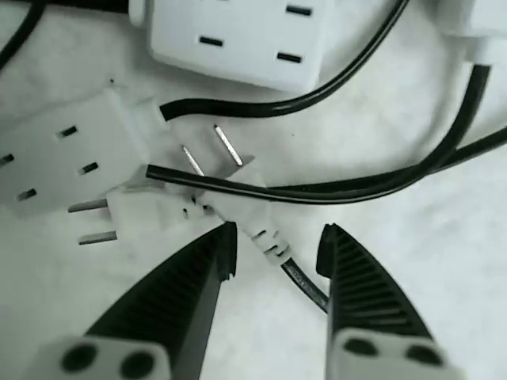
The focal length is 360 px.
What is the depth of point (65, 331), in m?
0.15
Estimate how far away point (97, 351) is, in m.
0.07
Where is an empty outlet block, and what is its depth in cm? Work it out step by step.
Position in the image: (238, 32)
Opposite edges: (149, 46), (322, 46)
Span in the image = 322 − 149 = 173 px
Real span ≈ 4.9 cm
Depth = focal length × real span / span in the image = 360 × 4.9 / 173 = 10.2 cm
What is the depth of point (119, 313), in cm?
8.8
